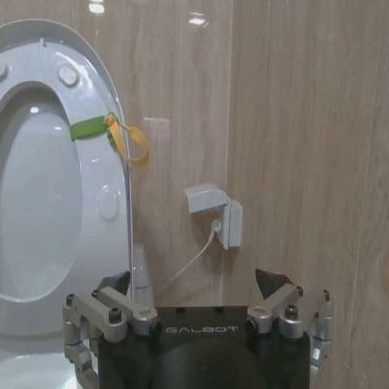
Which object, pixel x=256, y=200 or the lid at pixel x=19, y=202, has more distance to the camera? Between pixel x=256, y=200 and the lid at pixel x=19, y=202, the more distant from the lens is pixel x=256, y=200.
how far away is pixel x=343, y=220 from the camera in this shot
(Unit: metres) The distance between the lens and pixel x=343, y=220 is 0.382 metres.
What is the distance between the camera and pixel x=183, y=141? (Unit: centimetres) The estimated depth of pixel x=183, y=141 from the camera is 82.7 centimetres.
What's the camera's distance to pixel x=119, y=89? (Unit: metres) Pixel x=119, y=89 has a depth from the camera of 0.783 metres.
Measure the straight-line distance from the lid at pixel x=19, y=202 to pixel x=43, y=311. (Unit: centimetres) The 3D distance between the lid at pixel x=19, y=202 and pixel x=43, y=311 comes to 18.0 centimetres.
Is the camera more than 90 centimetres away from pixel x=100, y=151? Nope.
